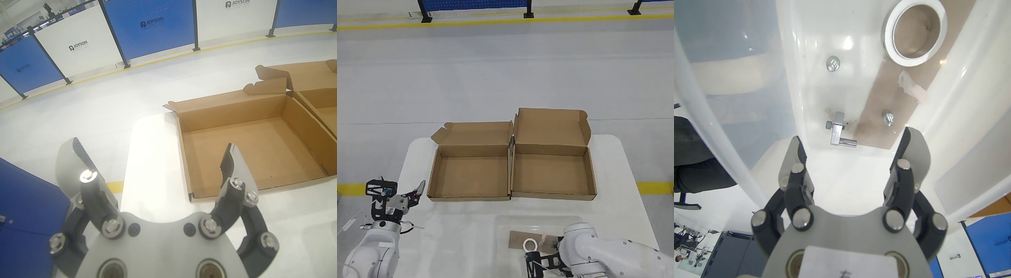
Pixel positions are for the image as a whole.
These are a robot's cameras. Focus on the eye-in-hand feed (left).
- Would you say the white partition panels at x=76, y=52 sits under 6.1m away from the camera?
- yes
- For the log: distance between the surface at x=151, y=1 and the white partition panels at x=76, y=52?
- 1.79m
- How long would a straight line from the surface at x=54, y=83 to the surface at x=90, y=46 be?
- 1.47m
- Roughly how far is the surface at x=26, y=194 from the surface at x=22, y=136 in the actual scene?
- 2.00m
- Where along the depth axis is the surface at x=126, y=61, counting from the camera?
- 2.81m
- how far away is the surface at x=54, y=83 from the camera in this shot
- 3.05m
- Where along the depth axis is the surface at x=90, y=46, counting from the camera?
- 2.49m
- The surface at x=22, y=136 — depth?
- 1.96m
